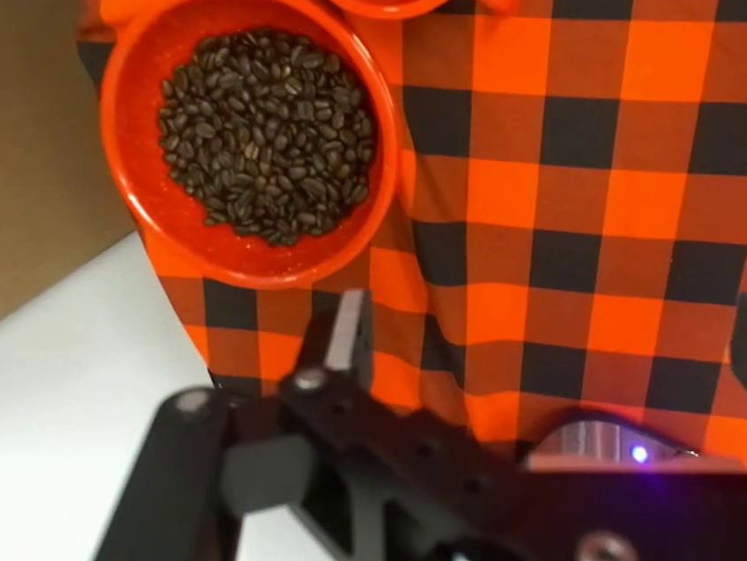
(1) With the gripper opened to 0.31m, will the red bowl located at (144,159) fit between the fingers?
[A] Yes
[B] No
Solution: A
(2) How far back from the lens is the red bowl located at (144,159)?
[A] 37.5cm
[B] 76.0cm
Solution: A
